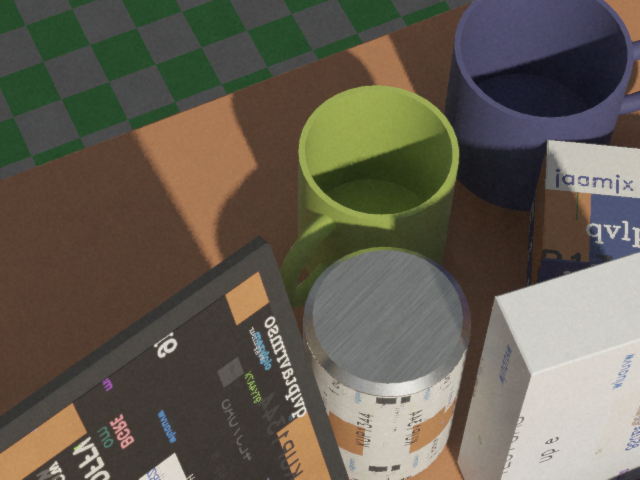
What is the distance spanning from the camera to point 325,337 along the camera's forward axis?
2.356ft

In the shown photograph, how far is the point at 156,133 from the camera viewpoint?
0.90 metres

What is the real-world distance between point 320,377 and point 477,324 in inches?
5.73

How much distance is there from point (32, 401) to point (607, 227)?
12.18 inches

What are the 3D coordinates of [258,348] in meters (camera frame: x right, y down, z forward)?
(-0.025, 0.045, 0.677)

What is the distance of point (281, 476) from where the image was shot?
28.49 inches

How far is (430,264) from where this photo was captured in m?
0.74

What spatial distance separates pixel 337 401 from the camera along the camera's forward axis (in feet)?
2.40

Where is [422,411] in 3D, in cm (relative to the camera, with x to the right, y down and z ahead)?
(4.5, 7.6, 73.2)

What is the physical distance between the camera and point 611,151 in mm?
816

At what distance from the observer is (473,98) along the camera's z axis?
822mm

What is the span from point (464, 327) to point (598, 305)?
83 mm

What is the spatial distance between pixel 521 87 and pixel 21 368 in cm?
31.4

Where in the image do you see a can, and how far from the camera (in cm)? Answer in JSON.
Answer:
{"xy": [387, 358], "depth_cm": 71.4}

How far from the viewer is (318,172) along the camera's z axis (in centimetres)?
85.2

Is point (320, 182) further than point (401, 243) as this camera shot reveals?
Yes

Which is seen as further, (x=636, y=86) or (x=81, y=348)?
(x=636, y=86)

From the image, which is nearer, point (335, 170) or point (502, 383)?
point (502, 383)
